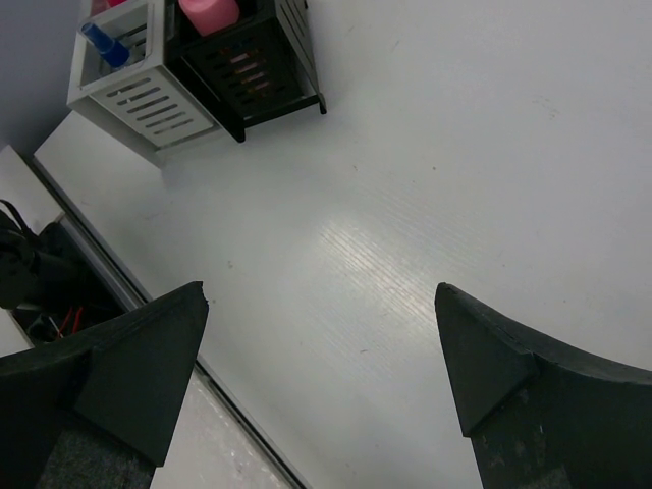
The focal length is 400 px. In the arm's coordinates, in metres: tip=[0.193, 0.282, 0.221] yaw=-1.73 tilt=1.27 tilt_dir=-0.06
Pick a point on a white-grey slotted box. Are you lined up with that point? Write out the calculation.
White-grey slotted box: at (137, 102)
Where the gripper would land if it went straight down: (409, 353)
Gap right in the picture ~ -0.230 m
Gap up in the picture ~ 0.232 m
Picture right, in the arm's axes = (cos(yaw), sin(yaw)) = (cos(-1.73), sin(-1.73)) = (-0.159, -0.987)
Picture up, in the arm's axes = (-sin(yaw), cos(yaw)) = (0.987, -0.159)
Move = gap right * picture right + gap up * picture up = -0.230 * (-0.159, -0.987) + 0.232 * (0.987, -0.159) = (0.266, 0.190) m
Target = tip + move = (0.193, 0.282) + (0.266, 0.190) = (0.459, 0.472) m
Distance to move = sqrt(0.266**2 + 0.190**2) = 0.327 m
Lined up (within 0.02 m)? 0.327 >= 0.02, so no
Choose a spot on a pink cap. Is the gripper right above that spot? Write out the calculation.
Pink cap: at (209, 15)
Where the gripper would land if it went straight down: (409, 353)
Gap right in the picture ~ -0.123 m
Gap up in the picture ~ 0.259 m
Picture right, in the arm's axes = (cos(yaw), sin(yaw)) = (cos(-1.73), sin(-1.73)) = (-0.159, -0.987)
Picture up, in the arm's axes = (-sin(yaw), cos(yaw)) = (0.987, -0.159)
Move = gap right * picture right + gap up * picture up = -0.123 * (-0.159, -0.987) + 0.259 * (0.987, -0.159) = (0.275, 0.080) m
Target = tip + move = (0.193, 0.282) + (0.275, 0.080) = (0.468, 0.362) m
Distance to move = sqrt(0.275**2 + 0.080**2) = 0.286 m
Lined up (within 0.02 m)? 0.286 >= 0.02, so no
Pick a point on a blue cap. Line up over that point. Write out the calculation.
Blue cap: at (116, 55)
Where the gripper would land if it went straight down: (409, 353)
Gap right in the picture ~ -0.236 m
Gap up in the picture ~ 0.267 m
Picture right, in the arm's axes = (cos(yaw), sin(yaw)) = (cos(-1.73), sin(-1.73)) = (-0.159, -0.987)
Picture up, in the arm's axes = (-sin(yaw), cos(yaw)) = (0.987, -0.159)
Move = gap right * picture right + gap up * picture up = -0.236 * (-0.159, -0.987) + 0.267 * (0.987, -0.159) = (0.301, 0.190) m
Target = tip + move = (0.193, 0.282) + (0.301, 0.190) = (0.494, 0.472) m
Distance to move = sqrt(0.301**2 + 0.190**2) = 0.356 m
Lined up already (within 0.02 m)? 0.356 >= 0.02, so no
